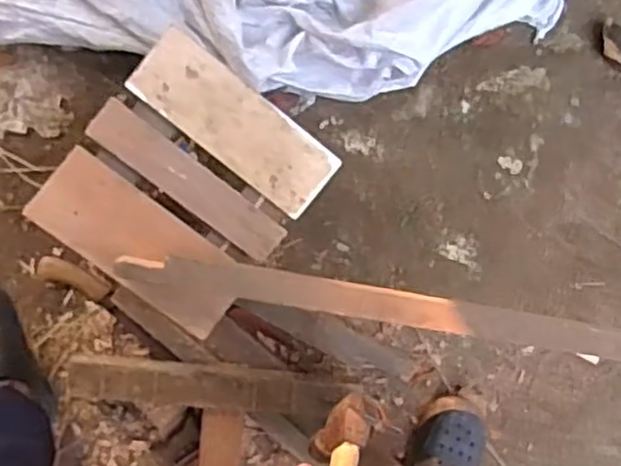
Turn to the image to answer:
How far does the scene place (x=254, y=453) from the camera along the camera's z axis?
1218mm

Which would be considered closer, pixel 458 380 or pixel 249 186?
pixel 249 186

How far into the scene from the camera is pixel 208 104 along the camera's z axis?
936 millimetres

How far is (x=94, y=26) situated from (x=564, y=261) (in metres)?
0.859

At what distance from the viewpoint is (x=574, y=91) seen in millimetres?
1174

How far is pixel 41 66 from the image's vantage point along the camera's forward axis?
1180 millimetres

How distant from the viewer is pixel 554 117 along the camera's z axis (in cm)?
116.0

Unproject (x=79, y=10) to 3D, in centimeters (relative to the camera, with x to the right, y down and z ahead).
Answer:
(-34.5, -33.6, 110.9)

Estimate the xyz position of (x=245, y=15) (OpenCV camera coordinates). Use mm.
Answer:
(-99, -340, 1119)

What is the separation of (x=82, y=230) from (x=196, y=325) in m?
0.189

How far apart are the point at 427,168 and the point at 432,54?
198 mm

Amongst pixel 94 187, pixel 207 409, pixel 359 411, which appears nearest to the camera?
pixel 359 411

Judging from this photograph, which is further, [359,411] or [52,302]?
[52,302]

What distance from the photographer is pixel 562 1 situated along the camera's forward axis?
1137mm

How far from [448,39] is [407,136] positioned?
178 mm

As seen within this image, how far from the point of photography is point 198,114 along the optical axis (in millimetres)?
938

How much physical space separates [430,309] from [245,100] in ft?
1.192

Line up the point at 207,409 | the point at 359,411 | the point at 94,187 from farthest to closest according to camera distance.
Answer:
1. the point at 207,409
2. the point at 94,187
3. the point at 359,411

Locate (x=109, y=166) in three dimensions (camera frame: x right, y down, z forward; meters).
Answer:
(-0.255, -0.085, 0.934)

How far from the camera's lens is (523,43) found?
1.153 metres

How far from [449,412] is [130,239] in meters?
0.597

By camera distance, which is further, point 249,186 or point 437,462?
point 437,462

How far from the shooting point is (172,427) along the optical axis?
1.207 m
